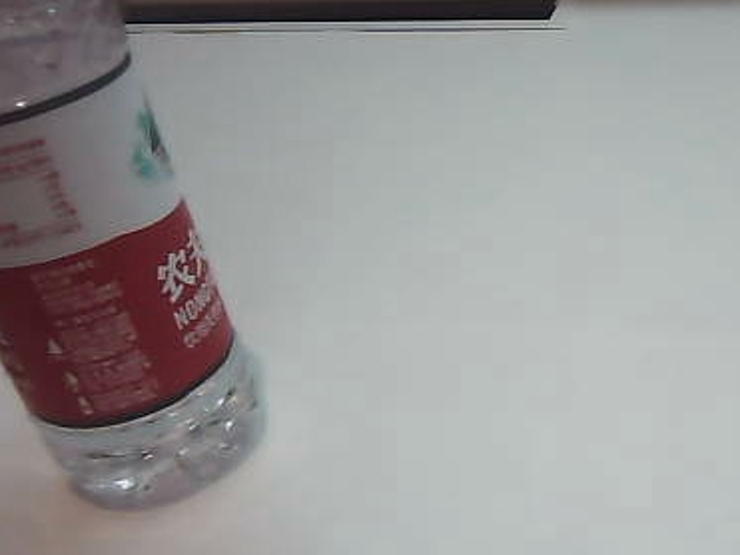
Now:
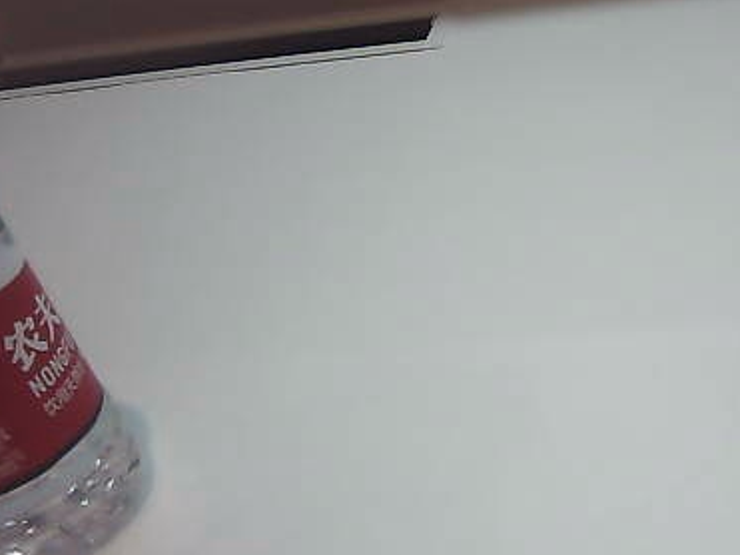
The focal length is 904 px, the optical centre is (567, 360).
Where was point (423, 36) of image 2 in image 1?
[547, 16]
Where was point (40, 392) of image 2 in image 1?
[183, 324]
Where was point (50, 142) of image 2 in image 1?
[175, 81]
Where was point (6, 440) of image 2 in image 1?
[146, 367]
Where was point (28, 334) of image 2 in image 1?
[179, 266]
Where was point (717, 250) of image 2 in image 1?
out of view
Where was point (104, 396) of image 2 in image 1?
[234, 337]
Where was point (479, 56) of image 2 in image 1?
[602, 42]
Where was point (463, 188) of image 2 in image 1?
[580, 173]
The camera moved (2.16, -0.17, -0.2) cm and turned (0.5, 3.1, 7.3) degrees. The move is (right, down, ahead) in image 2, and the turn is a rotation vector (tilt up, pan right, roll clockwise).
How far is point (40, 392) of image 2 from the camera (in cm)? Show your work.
Match in image 1: (183, 324)
Lens distortion: small
Without the rotation = (183, 324) rotated by (-0.5, -3.1, -7.3) degrees = (123, 385)
Disparity in x = 123 − 40 = 83 px
Pixels from centre = 123 − 567 = -444 px
Depth = (focal length × move right − pixels from centre × move ahead) / disparity = (904 × 2.16 − (-444) × (-0.2)) / 83 = (1952.64 − 88.8) / 83 = 1863.84 / 83 = 22.5 cm
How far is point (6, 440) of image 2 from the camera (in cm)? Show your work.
Match in image 1: (146, 367)
Lens distortion: small
Without the rotation = (146, 367) rotated by (-0.5, -3.1, -7.3) degrees = (90, 433)
Disparity in x = 90 − 6 = 84 px
Pixels from centre = 90 − 567 = -477 px
Depth = (focal length × move right − pixels from centre × move ahead) / disparity = (904 × 2.16 − (-477) × (-0.2)) / 84 = (1952.64 − 95.4) / 84 = 1857.24 / 84 = 22.1 cm
